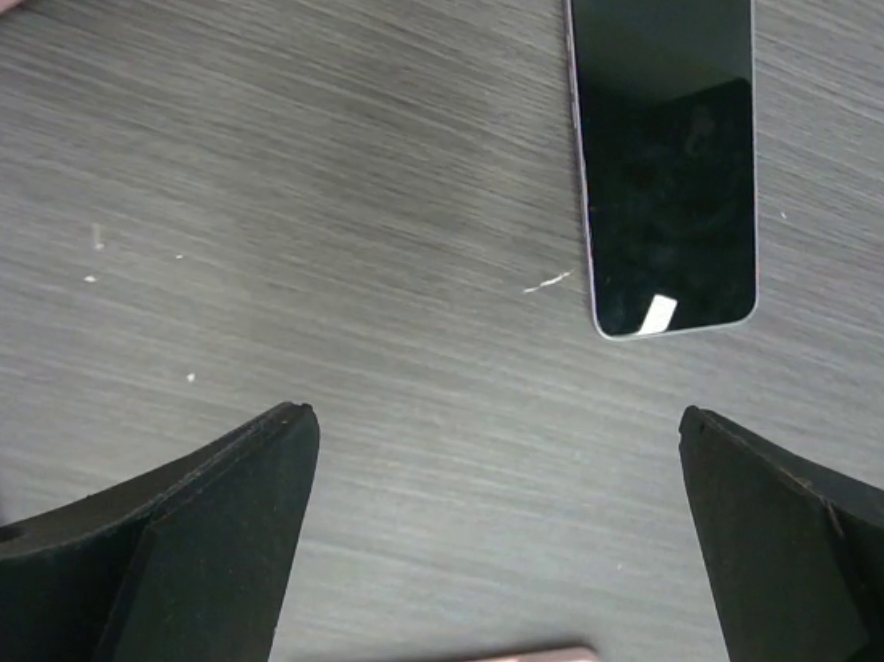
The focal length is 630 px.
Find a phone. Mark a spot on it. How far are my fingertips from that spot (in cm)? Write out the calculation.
Where the fingertips would meet: at (497, 426), depth ≈ 14.9 cm
Phone: at (658, 29), depth ≈ 25.8 cm
Forward = object depth - fingertip depth = 25.8 - 14.9 = 10.9 cm
Right of the fingertips ≈ 6.4 cm
Down from the fingertips ≈ -15.0 cm
Total distance = √(forward² + right² + down²) = √(10.9² + 6.4² + (-15.0)²) = 19.6 cm
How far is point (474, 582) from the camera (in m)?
0.306
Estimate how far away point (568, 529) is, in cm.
30.6
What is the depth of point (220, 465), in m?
0.104
